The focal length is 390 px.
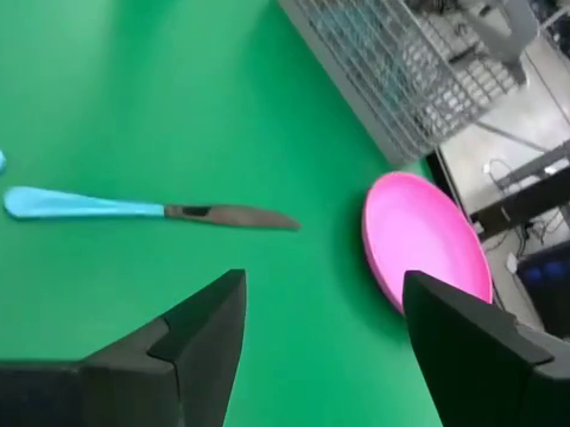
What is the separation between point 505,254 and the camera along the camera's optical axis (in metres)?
2.27

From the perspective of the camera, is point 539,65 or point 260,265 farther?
point 539,65

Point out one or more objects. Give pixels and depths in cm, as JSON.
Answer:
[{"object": "blue-handled knife", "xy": [146, 211], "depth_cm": 29.2}, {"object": "pink plate", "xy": [424, 242], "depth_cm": 45.9}]

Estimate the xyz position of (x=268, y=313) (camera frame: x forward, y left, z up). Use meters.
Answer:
(0.311, 0.013, -0.081)

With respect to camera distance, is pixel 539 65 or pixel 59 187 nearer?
pixel 59 187

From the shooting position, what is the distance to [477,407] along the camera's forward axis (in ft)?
0.23

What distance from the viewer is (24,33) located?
1.011 feet

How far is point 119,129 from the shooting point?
315 mm

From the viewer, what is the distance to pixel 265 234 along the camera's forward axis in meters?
0.34

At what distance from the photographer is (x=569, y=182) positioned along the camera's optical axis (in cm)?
149.4

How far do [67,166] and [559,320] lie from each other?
2.51 m

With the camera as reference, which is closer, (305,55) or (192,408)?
(192,408)

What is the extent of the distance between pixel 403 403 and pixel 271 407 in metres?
0.14

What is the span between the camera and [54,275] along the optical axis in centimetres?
24.2

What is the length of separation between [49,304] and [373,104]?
0.42m

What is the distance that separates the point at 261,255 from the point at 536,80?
537.5 centimetres

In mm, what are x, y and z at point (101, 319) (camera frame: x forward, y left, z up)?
(245, 117, -68)

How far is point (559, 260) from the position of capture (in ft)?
6.81
